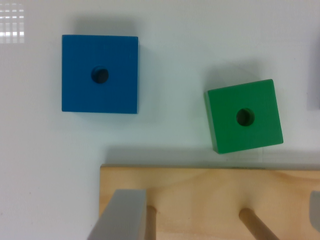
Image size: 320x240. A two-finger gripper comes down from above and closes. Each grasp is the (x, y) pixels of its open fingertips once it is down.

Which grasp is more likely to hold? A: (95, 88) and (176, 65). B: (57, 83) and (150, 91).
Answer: B

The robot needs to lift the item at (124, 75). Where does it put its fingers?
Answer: [[57, 76], [150, 77]]

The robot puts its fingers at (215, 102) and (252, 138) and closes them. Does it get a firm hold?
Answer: No

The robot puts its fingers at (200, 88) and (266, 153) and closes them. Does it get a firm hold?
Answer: Yes

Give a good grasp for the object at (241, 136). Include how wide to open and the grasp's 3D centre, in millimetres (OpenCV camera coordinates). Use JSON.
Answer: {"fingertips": [[197, 123], [281, 108]], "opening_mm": 82, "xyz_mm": [76, -3, 300]}

